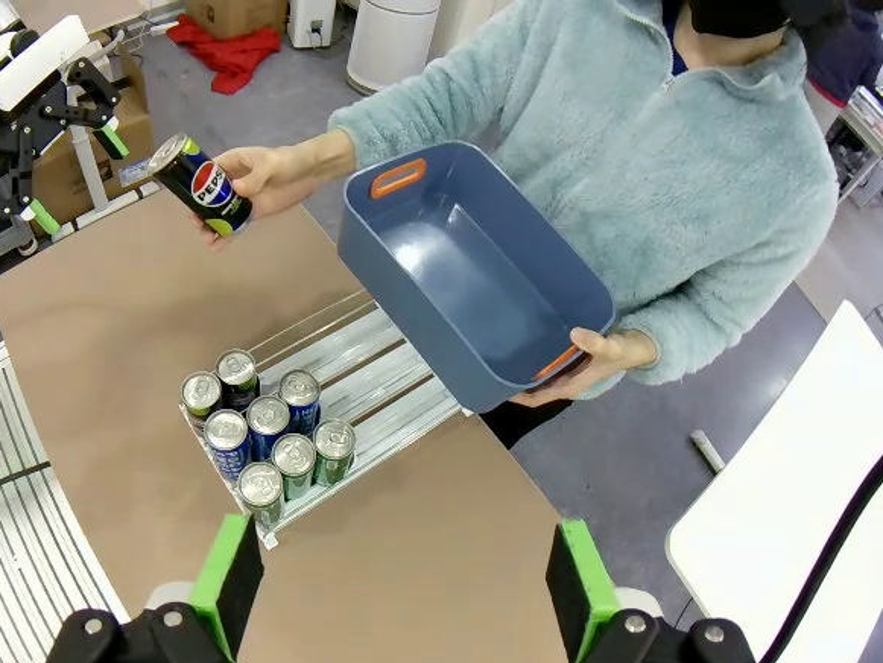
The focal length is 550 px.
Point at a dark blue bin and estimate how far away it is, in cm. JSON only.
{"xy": [464, 272], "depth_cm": 65.6}
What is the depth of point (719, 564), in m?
0.81
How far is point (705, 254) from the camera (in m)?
0.56
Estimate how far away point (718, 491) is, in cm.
87.2
